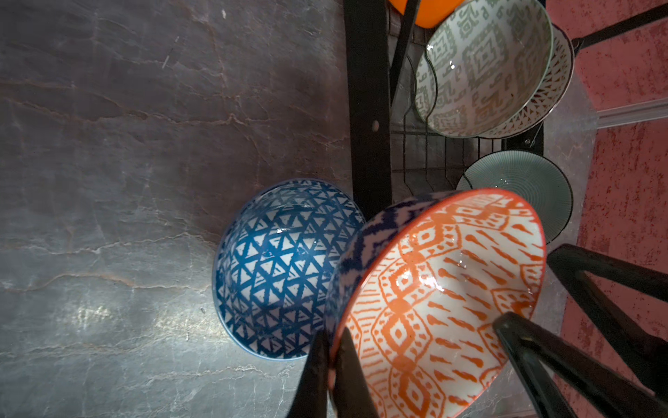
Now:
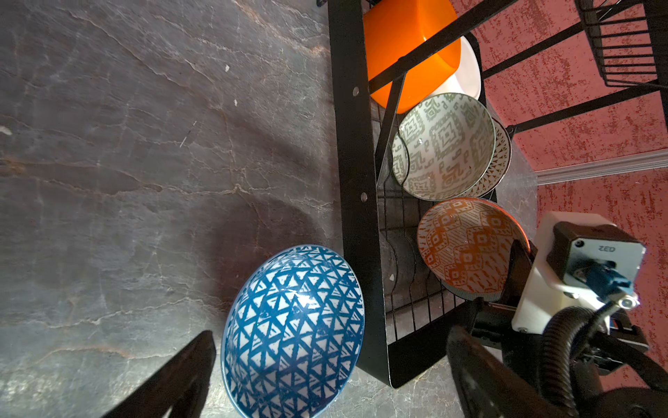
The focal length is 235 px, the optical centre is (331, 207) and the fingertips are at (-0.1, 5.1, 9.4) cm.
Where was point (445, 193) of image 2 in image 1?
[478, 129]
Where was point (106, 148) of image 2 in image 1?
[79, 67]
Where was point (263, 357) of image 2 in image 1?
[267, 294]
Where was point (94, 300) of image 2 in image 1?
[91, 230]
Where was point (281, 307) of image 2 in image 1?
[286, 248]
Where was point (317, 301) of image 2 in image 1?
[324, 243]
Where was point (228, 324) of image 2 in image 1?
[218, 257]
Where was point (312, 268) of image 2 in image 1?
[317, 208]
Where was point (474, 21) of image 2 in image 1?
out of view
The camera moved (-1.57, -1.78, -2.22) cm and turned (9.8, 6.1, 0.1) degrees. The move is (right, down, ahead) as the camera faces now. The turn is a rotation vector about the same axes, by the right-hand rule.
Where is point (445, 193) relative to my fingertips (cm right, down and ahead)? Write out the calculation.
In image 1: (478, 129)
Lens distortion: small, but non-square pixels can throw off triangulation
Estimated depth ≈ 29.3 cm
Right of the camera = (x - centre x) × depth / focal length = (445 - 331) × 29.3 / 235 = 14.2 cm
Down from the camera = (y - centre y) × depth / focal length = (193 - 207) × 29.3 / 235 = -1.7 cm
Offset = (right, down, depth) - fingertips = (14.2, -1.7, 29.3) - (-0.1, 5.1, 9.4) = (14.3, -6.8, 19.9) cm
Between the fingers? no
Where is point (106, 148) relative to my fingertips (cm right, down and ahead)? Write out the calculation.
In image 1: (79, 67)
Lens distortion: small
Corrected for the turn = (79, 67) rotated by (-9.8, -6.1, -0.1) degrees = (45, 104)
Parallax in x = 45 - 106 = -61 px
Pixels from centre = 45 - 331 = -286 px
Depth = (focal length × move right - pixels from centre × move ahead) / parallax = (235 × (-1.57) - (-286) × (-2.22)) / (-61) = (-368.95 - 634.92) / (-61) = -1003.87 / (-61) = 16.5 cm
Right of the camera ≈ -15.8 cm
Down from the camera ≈ -3.8 cm
Offset = (right, down, depth) - fingertips = (-15.8, -3.8, 16.5) - (-0.1, 5.1, 9.4) = (-15.7, -8.9, 7.1) cm
Between the fingers? no
